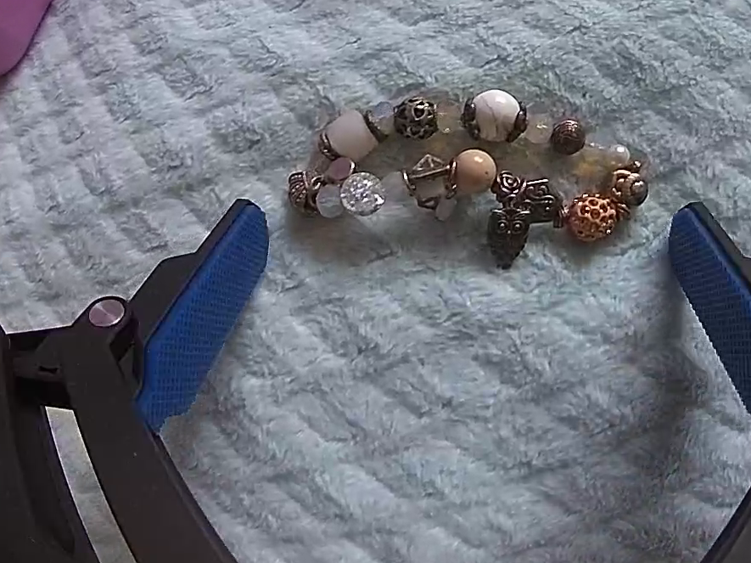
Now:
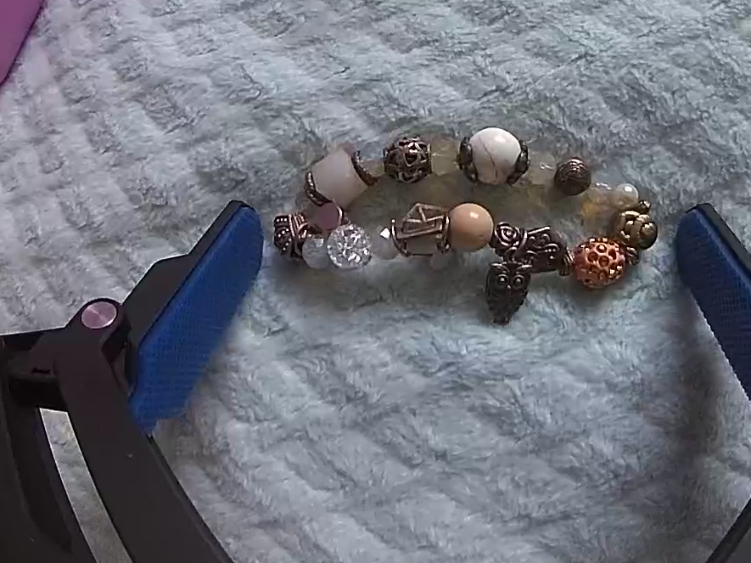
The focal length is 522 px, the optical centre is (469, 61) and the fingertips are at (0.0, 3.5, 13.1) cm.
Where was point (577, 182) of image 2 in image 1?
[572, 141]
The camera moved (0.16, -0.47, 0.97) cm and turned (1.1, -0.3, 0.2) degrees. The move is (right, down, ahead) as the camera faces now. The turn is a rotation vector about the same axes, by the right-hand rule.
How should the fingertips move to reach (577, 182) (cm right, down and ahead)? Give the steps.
In image 1: (572, 141)
Lens distortion: small
Without the rotation = (572, 141) rotated by (-1.1, 0.3, -0.2) degrees = (575, 151)
Disparity in y = 151 - 182 = -31 px
Pixels from centre = 151 - 61 = 90 px
Depth = (focal length · move down - pixels from centre · move ahead) / disparity = (522 · (-0.47) - 90 · 0.97) / (-31) = (-245.34 - 87.3) / (-31) = -332.64 / (-31) = 10.7 cm
Right of the camera = (x - centre x) · depth / focal length = (577 - 469) · 10.7 / 522 = 2.2 cm
Down from the camera = (y - centre y) · depth / focal length = (182 - 61) · 10.7 / 522 = 2.5 cm
Offset = (right, down, depth) - fingertips = (2.2, 2.5, 10.7) - (0.0, 3.5, 13.1) = (2.2, -1.0, -2.4) cm
Is that point where the fingertips would close? maybe
